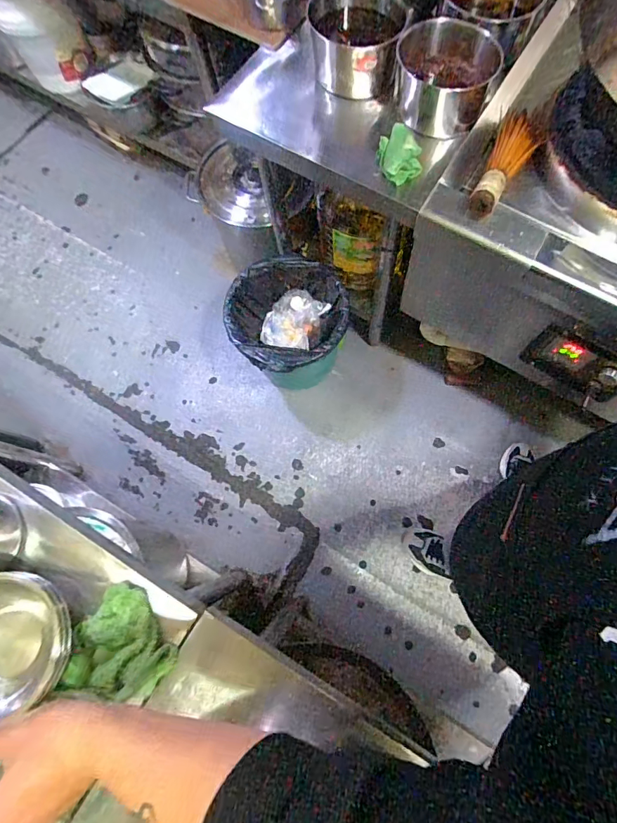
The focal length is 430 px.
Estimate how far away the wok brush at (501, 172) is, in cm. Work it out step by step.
Edges: (531, 118), (469, 212)
Real size across the line of sight ≈ 21.1 cm
Apparent size = √((531 − 469)² + (212 − 118)²) = 113 px
Distance from the camera = focal length × real size ÷ apparent size = 430 × 21.1 ÷ 113 = 80.3 cm
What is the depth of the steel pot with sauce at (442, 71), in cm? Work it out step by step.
Edges: (446, 16), (446, 140)
Real size across the line of sight ≈ 24.1 cm
Apparent size = 140 − 16 = 124 px
Distance from the camera = focal length × real size ÷ apparent size = 430 × 24.1 ÷ 124 = 83.6 cm
